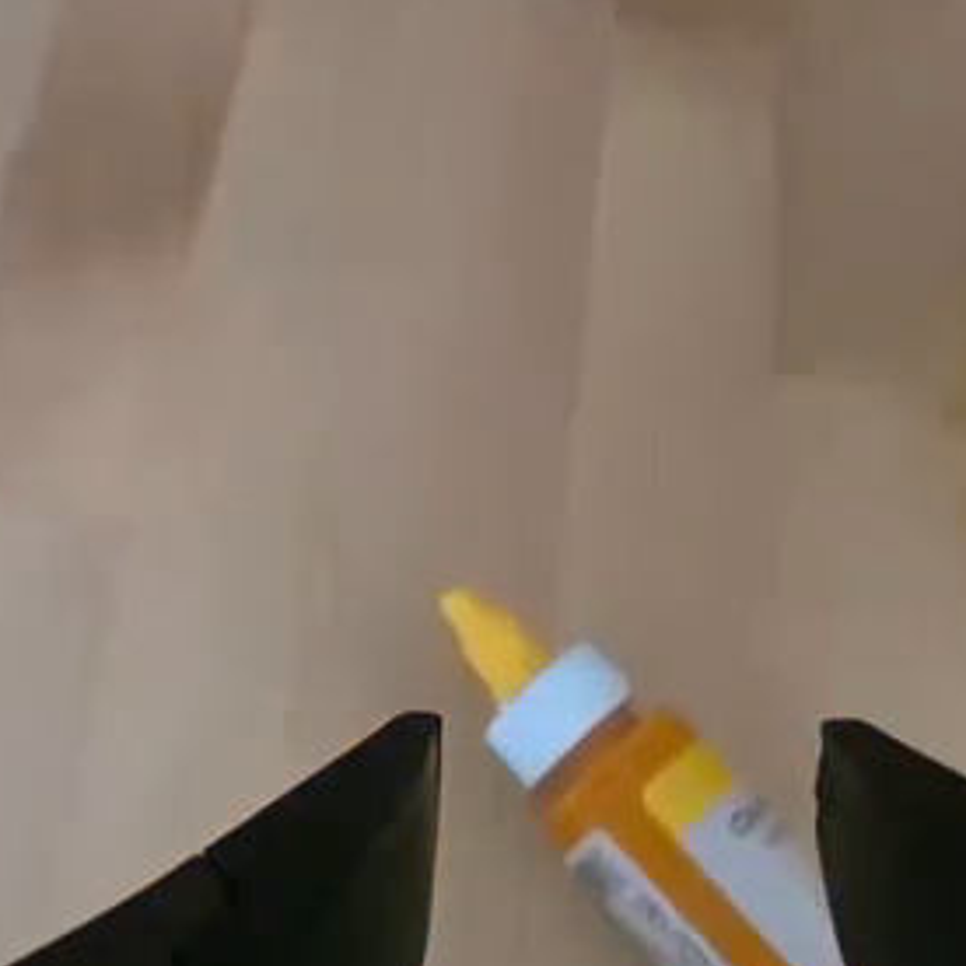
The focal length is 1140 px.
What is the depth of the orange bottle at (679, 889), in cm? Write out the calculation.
True size ≈ 3.2 cm
Opposite edges: (629, 932), (768, 814)
Apparent size = √((768 - 629)² + (932 - 814)²) = 182 px
Depth = focal length × true size / apparent size = 1140 × 3.2 / 182 = 20.0 cm
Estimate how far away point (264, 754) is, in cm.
22.7
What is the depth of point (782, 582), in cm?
25.1
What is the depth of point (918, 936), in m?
0.084
